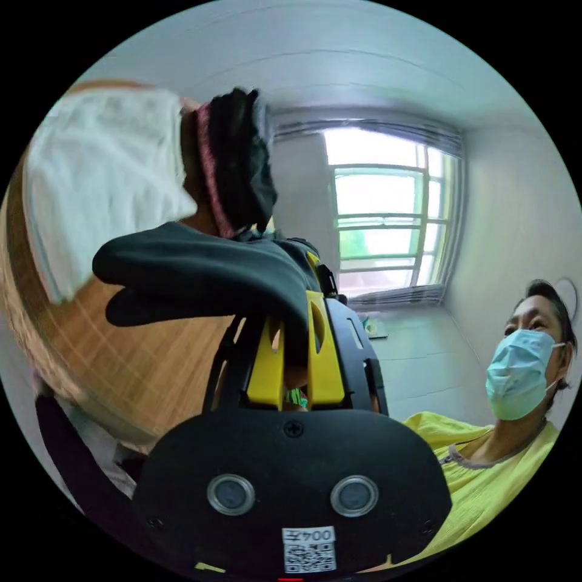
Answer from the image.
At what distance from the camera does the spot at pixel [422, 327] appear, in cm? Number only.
243.5

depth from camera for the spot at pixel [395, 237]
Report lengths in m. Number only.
2.391

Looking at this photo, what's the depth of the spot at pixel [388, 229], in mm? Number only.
2330

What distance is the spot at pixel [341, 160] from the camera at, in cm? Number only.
186.2

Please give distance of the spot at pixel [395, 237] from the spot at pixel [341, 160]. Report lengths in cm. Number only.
146.0

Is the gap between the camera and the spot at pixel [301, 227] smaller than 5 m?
Yes.

